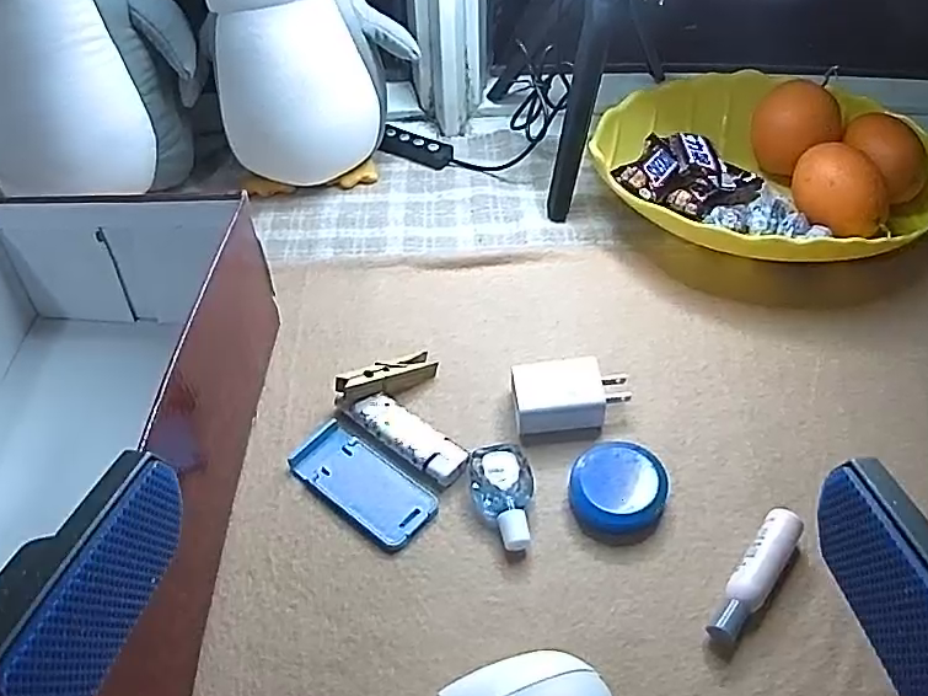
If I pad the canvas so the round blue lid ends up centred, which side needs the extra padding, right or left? right
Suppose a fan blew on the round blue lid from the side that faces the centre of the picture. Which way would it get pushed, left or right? right
